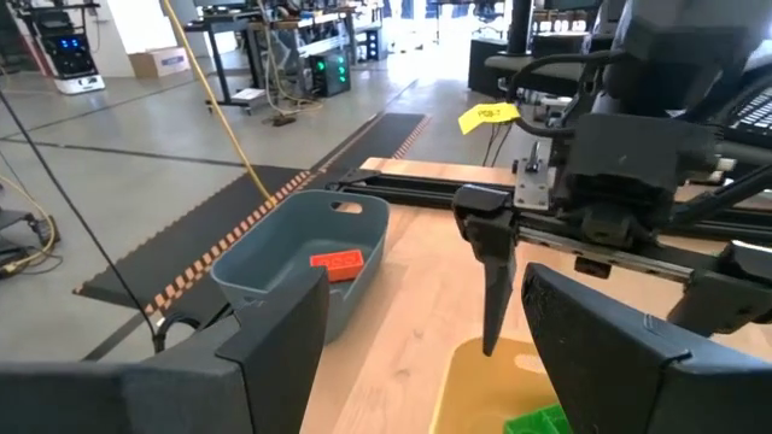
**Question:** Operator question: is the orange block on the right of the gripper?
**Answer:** No

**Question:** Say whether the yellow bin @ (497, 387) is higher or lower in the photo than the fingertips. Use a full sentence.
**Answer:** In the photo, the yellow bin @ (497, 387) appears lower than the fingertips.

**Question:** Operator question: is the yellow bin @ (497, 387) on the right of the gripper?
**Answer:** Yes

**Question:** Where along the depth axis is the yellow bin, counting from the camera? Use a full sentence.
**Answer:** Looking through the camera, the yellow bin is about 32.1 centimetres away.

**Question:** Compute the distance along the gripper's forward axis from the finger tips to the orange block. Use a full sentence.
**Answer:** For the fingertips to be even with the orange block, the arm must advance 33.6 centimetres.

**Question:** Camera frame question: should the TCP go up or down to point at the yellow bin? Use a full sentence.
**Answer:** Per the wrist feed, pointing the jaws at the yellow bin needs a move down.

